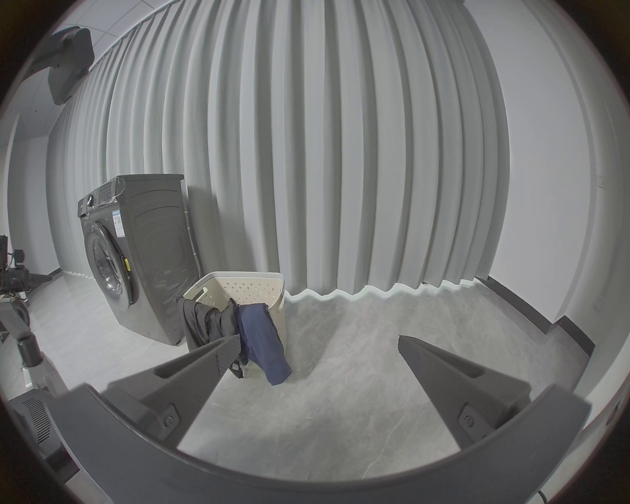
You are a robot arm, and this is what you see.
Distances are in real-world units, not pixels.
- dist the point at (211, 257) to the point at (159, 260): 43.5 cm
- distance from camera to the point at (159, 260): 61.9 cm
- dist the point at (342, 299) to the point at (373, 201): 65.4 cm
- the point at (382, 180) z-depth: 92.2 cm
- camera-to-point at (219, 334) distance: 48.5 cm
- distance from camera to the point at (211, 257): 105.4 cm
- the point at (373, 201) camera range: 96.4 cm
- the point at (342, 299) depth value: 110.9 cm
